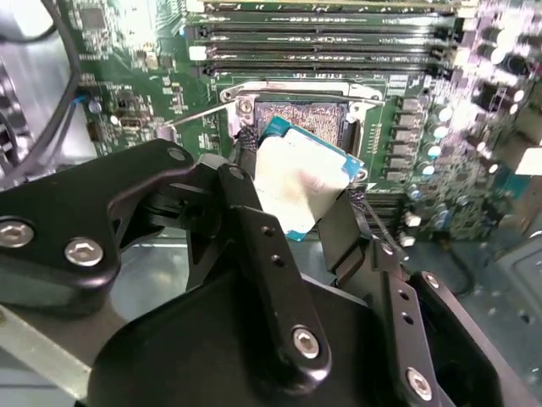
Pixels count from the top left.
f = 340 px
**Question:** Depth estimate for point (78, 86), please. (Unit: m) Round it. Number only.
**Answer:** 0.19

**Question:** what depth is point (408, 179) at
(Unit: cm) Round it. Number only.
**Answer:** 25

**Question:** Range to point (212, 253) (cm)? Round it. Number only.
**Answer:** 10

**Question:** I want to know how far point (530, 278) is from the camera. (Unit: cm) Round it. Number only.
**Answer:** 20

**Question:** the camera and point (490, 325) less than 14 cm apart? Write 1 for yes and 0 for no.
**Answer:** 0

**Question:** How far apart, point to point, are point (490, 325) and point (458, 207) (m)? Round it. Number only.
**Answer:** 0.09

